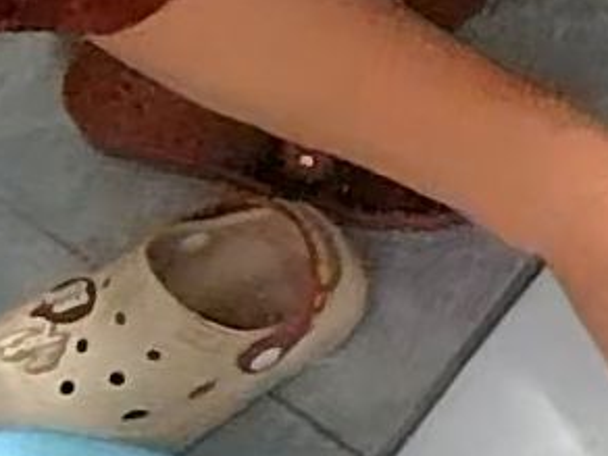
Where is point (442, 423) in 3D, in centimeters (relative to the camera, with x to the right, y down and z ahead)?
(6.0, 8.5, 55.4)

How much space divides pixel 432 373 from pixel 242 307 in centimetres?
9.3

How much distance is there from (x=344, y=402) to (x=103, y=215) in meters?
0.14

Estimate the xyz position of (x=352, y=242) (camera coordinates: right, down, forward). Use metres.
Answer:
(0.022, 0.006, 0.556)

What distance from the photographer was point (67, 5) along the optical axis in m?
0.35

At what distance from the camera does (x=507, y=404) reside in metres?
0.56

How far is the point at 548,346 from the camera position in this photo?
0.57 meters

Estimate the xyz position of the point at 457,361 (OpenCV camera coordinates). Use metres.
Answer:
(0.068, 0.059, 0.562)

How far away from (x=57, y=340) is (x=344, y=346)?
12.4 centimetres

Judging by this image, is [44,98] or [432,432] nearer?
[432,432]

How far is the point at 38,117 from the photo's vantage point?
62.2cm

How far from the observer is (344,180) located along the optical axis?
55.9cm

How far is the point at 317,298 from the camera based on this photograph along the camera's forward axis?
53.3 cm

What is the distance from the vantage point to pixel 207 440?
20.82 inches

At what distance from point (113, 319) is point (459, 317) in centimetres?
15.5

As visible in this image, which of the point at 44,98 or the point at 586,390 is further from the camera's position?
the point at 44,98

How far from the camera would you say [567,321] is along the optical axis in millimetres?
570

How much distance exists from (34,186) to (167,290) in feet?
0.40

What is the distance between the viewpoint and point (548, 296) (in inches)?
22.58

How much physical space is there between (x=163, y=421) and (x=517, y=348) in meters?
0.16
